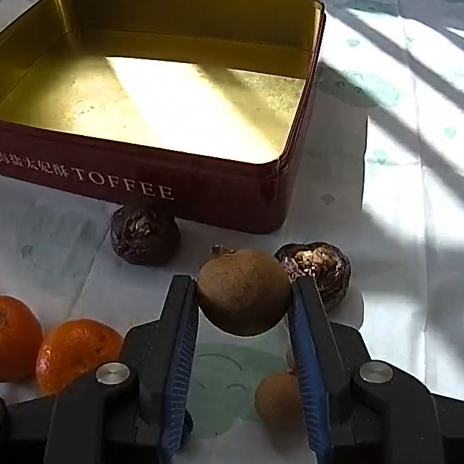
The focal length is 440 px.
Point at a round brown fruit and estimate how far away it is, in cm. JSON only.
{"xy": [242, 287], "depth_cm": 11.0}
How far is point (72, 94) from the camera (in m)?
0.311
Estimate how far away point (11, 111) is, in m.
0.301
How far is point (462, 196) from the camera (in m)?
0.240
